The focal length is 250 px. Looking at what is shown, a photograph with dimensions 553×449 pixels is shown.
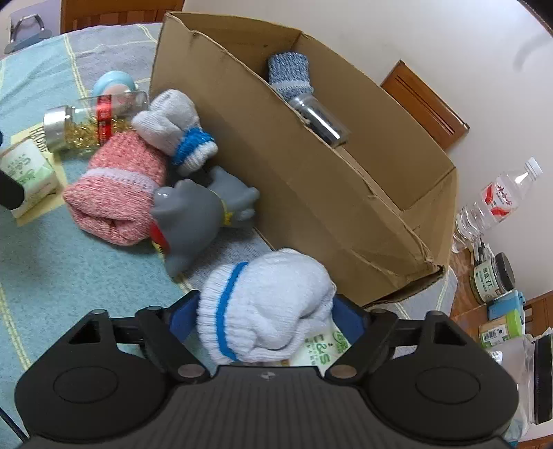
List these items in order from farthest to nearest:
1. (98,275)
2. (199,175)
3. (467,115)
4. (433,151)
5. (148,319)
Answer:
(467,115)
(433,151)
(199,175)
(98,275)
(148,319)

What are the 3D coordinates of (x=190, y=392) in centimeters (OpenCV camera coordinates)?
(-1.7, 3.4, 4.8)

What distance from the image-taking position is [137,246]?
160 millimetres

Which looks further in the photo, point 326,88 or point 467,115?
point 467,115

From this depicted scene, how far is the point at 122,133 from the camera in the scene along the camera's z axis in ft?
0.536

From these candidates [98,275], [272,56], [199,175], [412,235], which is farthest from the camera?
[272,56]

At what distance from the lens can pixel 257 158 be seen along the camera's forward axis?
15.7 centimetres

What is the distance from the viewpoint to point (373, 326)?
0.082 metres

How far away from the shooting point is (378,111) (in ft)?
0.902

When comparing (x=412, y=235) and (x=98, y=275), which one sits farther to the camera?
(x=98, y=275)

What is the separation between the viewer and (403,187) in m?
0.302

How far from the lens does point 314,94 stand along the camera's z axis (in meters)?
0.321

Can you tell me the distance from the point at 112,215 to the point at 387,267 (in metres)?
0.162

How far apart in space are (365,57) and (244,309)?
118.8 cm

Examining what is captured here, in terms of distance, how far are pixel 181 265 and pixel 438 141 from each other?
1062 mm

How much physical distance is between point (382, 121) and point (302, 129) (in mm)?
218

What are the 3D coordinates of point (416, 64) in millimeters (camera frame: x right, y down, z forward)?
(606, -699, 736)

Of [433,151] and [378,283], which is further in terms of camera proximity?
[433,151]

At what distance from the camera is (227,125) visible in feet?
0.525

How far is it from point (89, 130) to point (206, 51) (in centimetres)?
10.8

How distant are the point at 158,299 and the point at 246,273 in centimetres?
6.9

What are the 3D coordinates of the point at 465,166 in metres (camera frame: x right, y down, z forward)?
(0.819, -0.293, 0.805)

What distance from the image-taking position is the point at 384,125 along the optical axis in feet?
0.918
